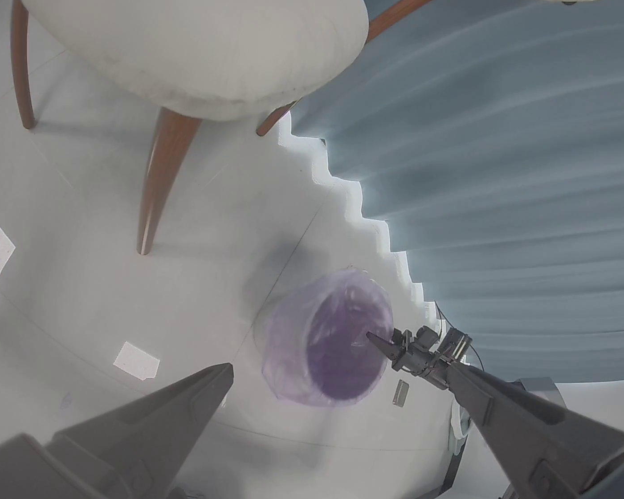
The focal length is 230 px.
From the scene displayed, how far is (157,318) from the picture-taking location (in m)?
0.428

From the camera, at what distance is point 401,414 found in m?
0.888

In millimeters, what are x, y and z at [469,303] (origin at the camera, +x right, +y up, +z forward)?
(740, -256, 924)

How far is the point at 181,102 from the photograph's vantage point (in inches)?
3.30

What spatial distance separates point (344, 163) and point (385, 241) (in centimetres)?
42.6

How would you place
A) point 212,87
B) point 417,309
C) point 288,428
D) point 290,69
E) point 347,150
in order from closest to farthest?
point 212,87
point 290,69
point 288,428
point 347,150
point 417,309

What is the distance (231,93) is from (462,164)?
0.684 metres

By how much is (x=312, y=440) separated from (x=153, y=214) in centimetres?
72.2

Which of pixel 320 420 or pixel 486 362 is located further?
pixel 486 362

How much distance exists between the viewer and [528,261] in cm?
60.7

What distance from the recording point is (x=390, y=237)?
97.2 centimetres

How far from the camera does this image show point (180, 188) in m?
0.506

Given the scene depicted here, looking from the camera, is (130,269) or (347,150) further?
(347,150)

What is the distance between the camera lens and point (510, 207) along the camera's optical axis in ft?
1.822

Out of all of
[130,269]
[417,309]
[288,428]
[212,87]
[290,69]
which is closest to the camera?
[212,87]

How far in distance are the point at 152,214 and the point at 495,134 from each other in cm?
71.6

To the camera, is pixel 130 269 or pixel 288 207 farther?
pixel 288 207

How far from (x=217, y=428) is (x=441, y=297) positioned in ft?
3.409

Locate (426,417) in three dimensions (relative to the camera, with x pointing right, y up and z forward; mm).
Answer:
(643, -978, 1044)

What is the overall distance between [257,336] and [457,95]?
0.774m

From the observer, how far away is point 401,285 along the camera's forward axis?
1.010 m

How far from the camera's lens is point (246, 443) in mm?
466

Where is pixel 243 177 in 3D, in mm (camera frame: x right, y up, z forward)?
(-190, 196, 613)
